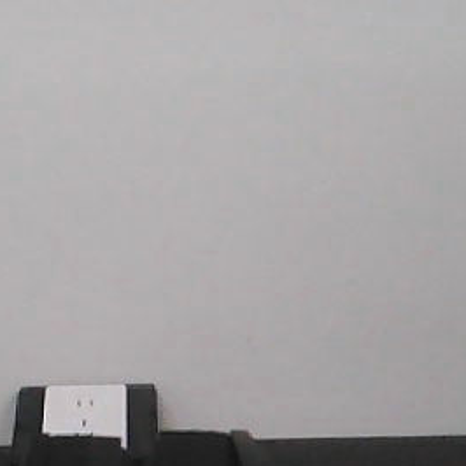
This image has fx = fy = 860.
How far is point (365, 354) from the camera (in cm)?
90.1
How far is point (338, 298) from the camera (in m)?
0.888
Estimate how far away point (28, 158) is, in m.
0.863
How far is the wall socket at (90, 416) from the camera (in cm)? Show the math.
Physical span ≈ 8.4 cm
Edges: (44, 416), (127, 416)
Span in the image = 127 - 44 = 83 px
Depth = focal length · physical span / span in the image = 860 · 8.4 / 83 = 87.0 cm
